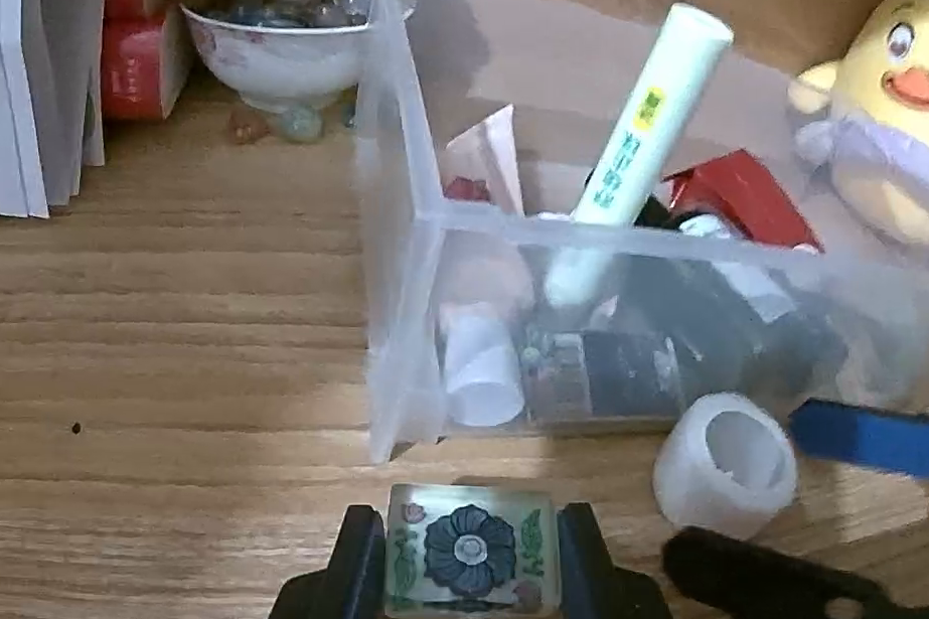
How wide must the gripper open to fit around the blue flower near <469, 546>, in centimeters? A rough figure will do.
Just about 2 centimeters.
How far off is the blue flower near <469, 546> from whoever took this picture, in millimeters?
Around 117 millimeters.
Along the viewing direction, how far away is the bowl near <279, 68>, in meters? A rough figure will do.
0.22 meters from the camera.
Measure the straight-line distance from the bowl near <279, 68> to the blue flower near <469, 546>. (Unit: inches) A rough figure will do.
8 inches or so.
